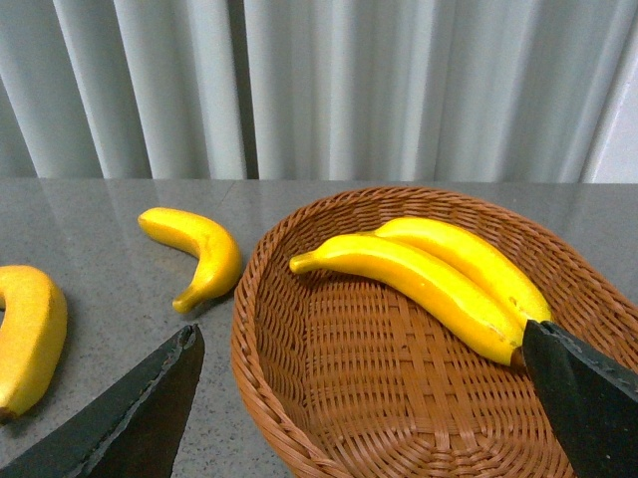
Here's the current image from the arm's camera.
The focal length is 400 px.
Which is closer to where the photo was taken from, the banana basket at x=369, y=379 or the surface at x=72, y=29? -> The banana basket at x=369, y=379 is nearer the lens.
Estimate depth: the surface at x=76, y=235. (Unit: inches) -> 18.8 inches or so.
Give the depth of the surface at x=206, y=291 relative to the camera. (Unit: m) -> It's about 0.348 metres away.
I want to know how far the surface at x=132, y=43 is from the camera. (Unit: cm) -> 54.3 centimetres.
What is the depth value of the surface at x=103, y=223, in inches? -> It's roughly 19.8 inches from the lens.
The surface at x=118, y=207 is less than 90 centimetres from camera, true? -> yes
